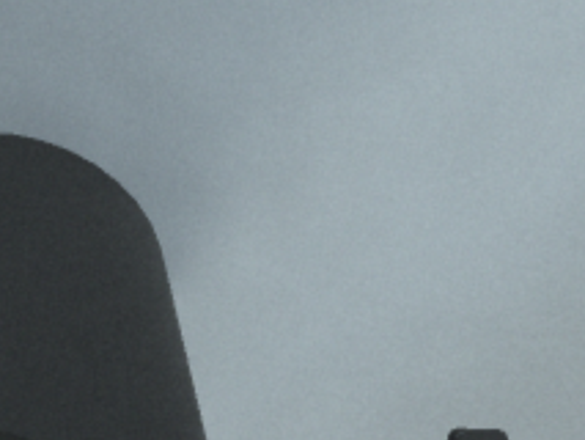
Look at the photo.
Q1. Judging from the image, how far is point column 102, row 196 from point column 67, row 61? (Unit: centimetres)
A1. approx 2.4 cm

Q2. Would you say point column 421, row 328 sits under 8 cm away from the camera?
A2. No.

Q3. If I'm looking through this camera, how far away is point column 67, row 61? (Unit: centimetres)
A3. It's about 14.9 cm away.

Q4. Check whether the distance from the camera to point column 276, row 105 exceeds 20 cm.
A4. No.

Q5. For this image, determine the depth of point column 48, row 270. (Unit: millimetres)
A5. It's about 118 mm away.

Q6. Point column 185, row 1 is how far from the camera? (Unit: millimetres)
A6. Estimated at 146 mm.

